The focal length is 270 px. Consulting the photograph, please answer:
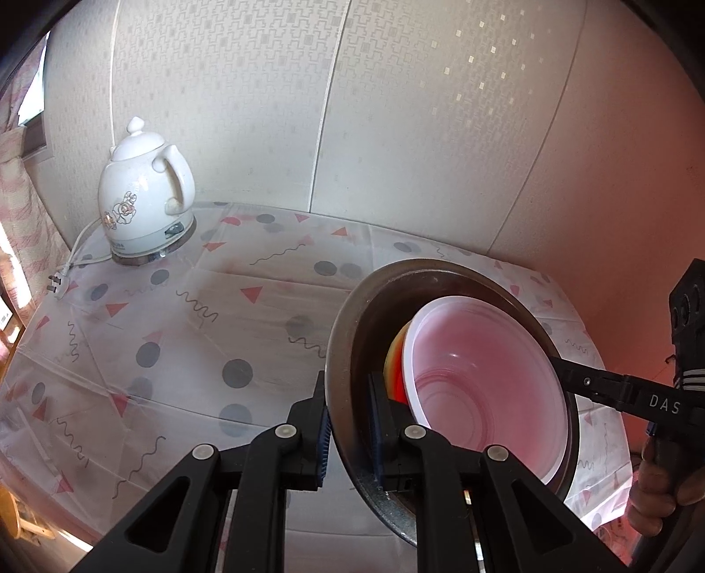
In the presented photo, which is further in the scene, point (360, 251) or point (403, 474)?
point (360, 251)

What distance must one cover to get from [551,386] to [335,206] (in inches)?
16.64

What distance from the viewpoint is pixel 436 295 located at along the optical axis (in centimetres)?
15.9

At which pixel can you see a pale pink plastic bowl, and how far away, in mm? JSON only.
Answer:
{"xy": [480, 375], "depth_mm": 163}

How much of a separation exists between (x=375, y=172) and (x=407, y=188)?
0.065m

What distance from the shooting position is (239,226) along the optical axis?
0.384 m

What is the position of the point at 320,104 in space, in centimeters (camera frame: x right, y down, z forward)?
(-4.5, -30.0, 31.4)

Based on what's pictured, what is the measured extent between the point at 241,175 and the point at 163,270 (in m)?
0.207

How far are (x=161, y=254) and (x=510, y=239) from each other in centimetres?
66.1

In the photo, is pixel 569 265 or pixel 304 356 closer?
pixel 304 356

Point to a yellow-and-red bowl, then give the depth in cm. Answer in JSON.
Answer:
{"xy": [394, 365], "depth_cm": 11.3}

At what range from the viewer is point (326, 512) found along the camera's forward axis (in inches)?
6.65

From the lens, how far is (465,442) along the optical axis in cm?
14.7

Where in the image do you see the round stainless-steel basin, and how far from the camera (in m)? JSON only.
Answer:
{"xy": [347, 352], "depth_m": 0.108}

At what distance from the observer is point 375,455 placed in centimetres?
8.0

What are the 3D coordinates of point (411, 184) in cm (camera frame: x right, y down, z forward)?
(10.6, -21.3, 42.6)

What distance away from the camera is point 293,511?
0.540ft

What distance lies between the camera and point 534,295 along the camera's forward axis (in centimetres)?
43.8

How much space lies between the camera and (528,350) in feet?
0.482

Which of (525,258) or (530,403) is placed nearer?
(530,403)
